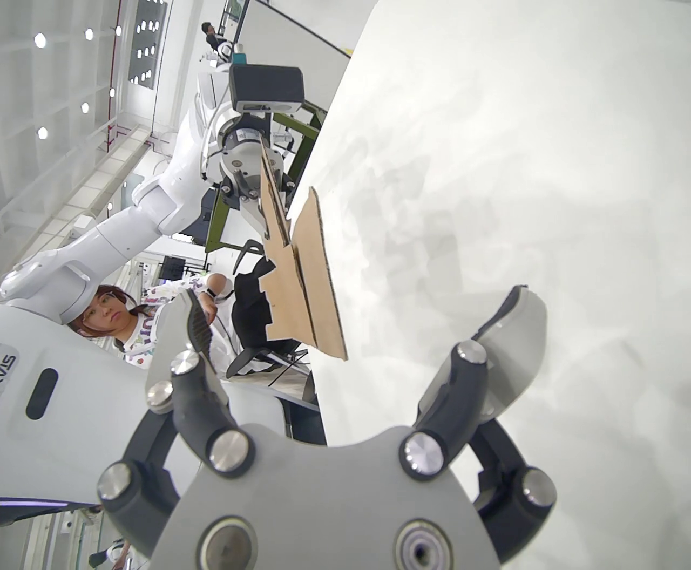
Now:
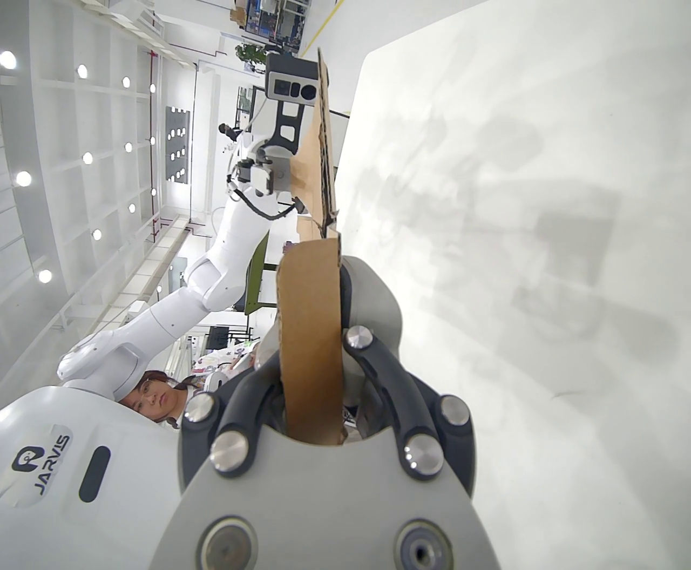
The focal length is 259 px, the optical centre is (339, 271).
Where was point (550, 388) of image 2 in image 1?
hidden
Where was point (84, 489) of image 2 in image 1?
[31, 408]
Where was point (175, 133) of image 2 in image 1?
[146, 25]
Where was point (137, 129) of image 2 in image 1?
[103, 13]
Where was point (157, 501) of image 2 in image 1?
[105, 422]
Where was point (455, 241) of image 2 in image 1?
[423, 226]
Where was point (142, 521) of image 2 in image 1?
[89, 439]
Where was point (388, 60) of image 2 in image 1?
[403, 12]
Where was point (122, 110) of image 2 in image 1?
out of view
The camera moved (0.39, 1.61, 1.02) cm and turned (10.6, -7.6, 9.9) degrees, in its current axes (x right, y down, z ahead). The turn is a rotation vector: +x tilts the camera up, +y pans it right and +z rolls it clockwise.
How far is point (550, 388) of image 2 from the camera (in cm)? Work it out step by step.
Same point in image 1: hidden, so can't triangulate
Depth by eye ≈ 18.5 cm
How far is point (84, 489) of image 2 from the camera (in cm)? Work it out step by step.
Same point in image 1: (31, 408)
Lens distortion: too large to triangulate
Depth by eye ≈ 27.5 cm
